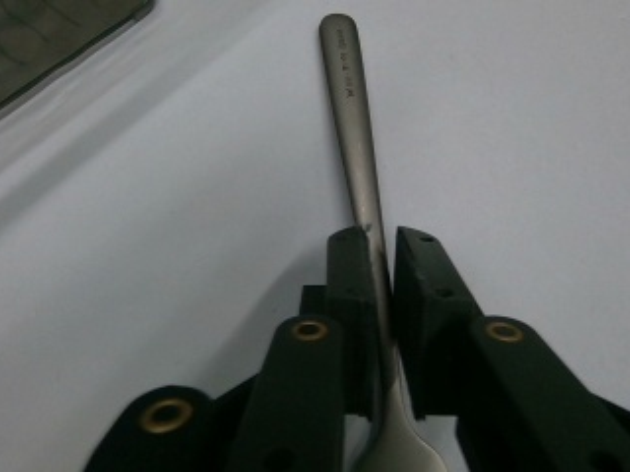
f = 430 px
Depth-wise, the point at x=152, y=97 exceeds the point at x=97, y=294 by 26 millimetres.
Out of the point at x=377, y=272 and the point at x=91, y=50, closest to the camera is the point at x=377, y=272.
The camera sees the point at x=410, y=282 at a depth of 82 millimetres.
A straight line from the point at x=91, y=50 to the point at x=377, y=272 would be 119 millimetres long.
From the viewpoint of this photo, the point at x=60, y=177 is 125 millimetres away.
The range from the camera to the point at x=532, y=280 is 112 millimetres.
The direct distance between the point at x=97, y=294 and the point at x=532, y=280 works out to 114 millimetres.
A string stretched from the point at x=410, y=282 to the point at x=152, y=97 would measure 103 millimetres.
